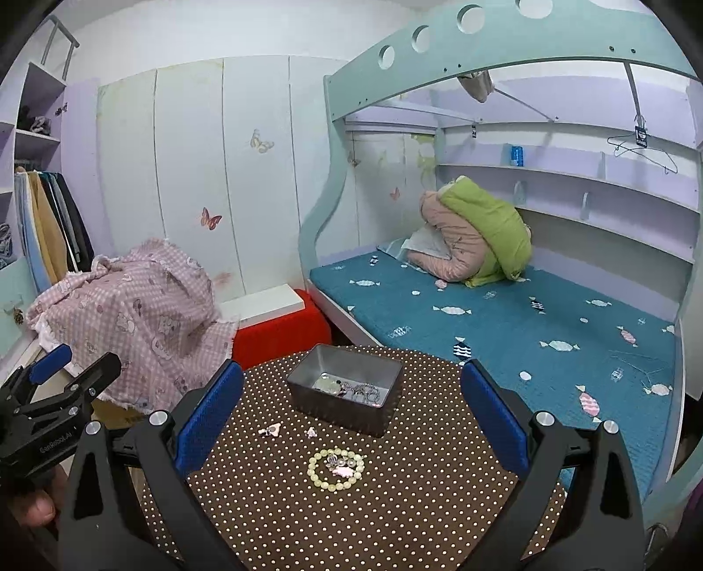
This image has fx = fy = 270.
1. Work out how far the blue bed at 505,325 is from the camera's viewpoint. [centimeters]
approx. 98cm
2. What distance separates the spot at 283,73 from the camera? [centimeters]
approx. 120cm
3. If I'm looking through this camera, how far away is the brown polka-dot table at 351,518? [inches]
approx. 9in
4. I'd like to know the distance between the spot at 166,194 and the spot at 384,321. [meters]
approx. 1.30m
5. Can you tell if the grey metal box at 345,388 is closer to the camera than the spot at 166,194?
yes
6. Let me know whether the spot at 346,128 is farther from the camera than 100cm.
yes
